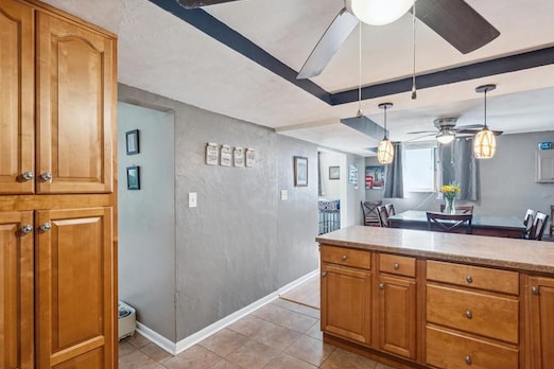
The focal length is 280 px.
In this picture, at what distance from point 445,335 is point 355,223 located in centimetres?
403

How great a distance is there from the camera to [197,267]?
2.40 meters

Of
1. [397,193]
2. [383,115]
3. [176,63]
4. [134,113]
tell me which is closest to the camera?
[176,63]

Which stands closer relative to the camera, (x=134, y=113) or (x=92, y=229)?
(x=92, y=229)

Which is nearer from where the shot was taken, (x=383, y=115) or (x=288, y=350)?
(x=288, y=350)

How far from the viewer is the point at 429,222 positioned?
10.5 feet

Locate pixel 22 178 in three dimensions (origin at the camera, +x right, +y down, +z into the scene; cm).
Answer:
(-93, -2, 100)

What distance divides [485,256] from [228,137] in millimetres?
2223

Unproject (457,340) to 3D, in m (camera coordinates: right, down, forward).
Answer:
(1.15, 1.00, 1.74)

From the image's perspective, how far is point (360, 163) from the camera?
6.21 meters

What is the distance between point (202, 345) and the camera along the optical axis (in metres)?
2.30

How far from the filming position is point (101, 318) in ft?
3.94

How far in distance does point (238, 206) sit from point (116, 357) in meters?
1.72

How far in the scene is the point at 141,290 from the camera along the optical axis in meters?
2.51

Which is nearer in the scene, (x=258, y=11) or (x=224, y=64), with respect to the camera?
(x=258, y=11)

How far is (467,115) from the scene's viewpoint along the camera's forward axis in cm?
361

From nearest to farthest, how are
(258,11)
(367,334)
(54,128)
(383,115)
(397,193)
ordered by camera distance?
(54,128) → (258,11) → (367,334) → (383,115) → (397,193)

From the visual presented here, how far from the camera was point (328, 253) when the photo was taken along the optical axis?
228cm

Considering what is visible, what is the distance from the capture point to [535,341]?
1531 millimetres

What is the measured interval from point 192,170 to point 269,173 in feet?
3.49

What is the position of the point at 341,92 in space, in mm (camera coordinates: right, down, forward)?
(569, -809, 2542)

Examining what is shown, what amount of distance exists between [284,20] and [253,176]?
68.7 inches

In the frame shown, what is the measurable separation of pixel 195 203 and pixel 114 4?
1528 millimetres
